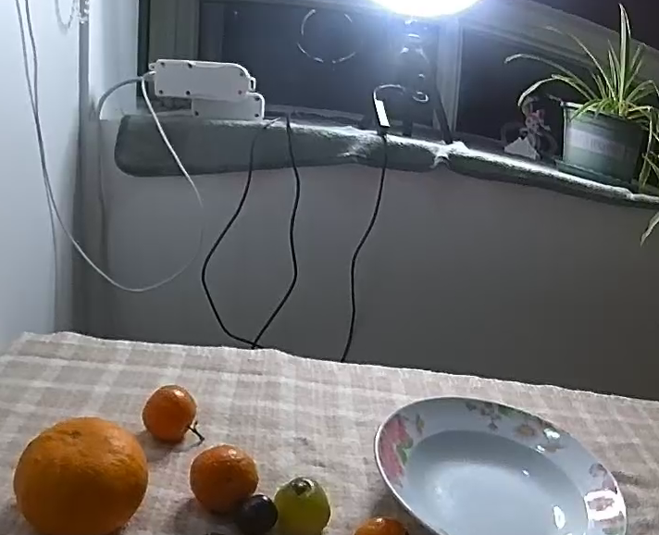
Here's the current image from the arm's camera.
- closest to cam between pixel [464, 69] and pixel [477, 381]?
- pixel [477, 381]
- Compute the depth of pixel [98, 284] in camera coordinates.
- 75.1 centimeters
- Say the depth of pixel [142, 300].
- 75.7 centimeters
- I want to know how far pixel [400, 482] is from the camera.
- 32.0 centimeters
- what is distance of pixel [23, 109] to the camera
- 51.2 centimeters
